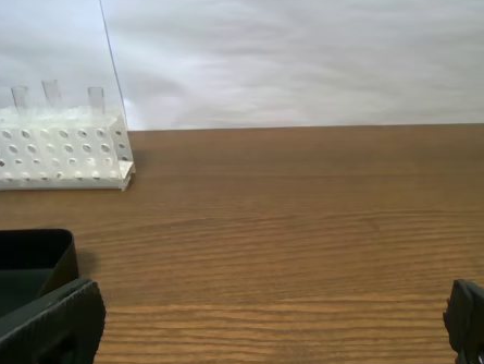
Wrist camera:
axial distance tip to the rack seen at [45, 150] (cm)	29.9
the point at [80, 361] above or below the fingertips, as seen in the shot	below
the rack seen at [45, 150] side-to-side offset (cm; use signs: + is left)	30.0
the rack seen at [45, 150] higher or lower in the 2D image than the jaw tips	higher
